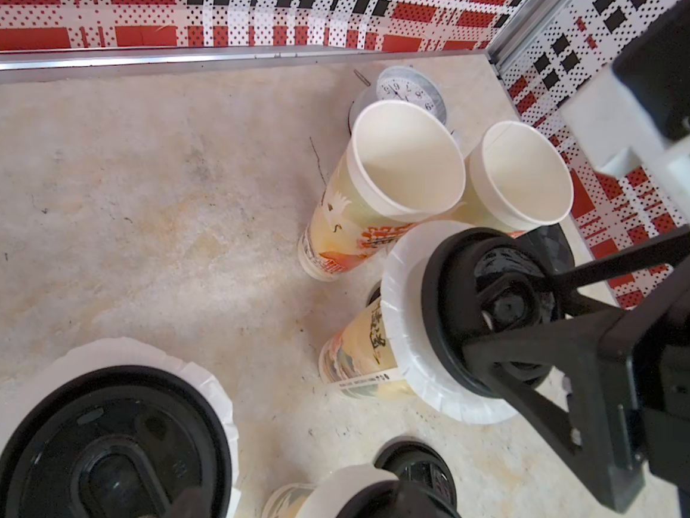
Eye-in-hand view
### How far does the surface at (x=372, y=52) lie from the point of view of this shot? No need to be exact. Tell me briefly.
Estimated at 61 centimeters.

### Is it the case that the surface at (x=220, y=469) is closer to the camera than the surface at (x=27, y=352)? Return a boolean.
true

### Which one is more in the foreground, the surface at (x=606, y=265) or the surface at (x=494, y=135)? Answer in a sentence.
The surface at (x=606, y=265) is nearer.

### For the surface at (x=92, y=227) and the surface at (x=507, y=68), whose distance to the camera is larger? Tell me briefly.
the surface at (x=507, y=68)

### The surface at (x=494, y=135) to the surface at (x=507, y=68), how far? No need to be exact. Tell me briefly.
Best guess: 48 centimeters.

